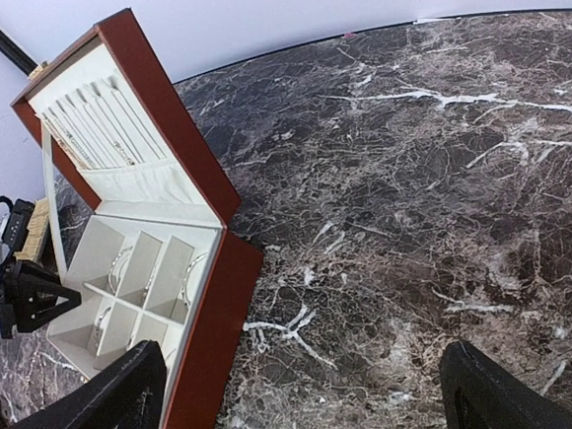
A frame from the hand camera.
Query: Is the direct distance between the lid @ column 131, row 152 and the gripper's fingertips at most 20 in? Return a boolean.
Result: True
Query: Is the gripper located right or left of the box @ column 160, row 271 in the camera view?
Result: Right.
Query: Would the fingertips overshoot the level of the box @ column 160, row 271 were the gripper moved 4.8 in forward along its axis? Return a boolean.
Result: False
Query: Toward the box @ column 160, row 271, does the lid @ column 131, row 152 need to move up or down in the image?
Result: Down.
